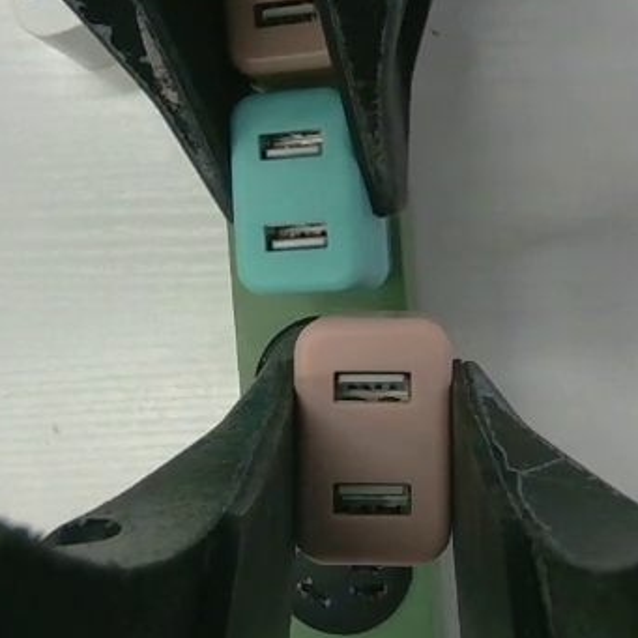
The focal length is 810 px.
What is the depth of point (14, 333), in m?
0.244
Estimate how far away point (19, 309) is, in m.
0.244
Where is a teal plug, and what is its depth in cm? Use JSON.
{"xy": [313, 247], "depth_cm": 15.7}
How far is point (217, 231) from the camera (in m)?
0.238
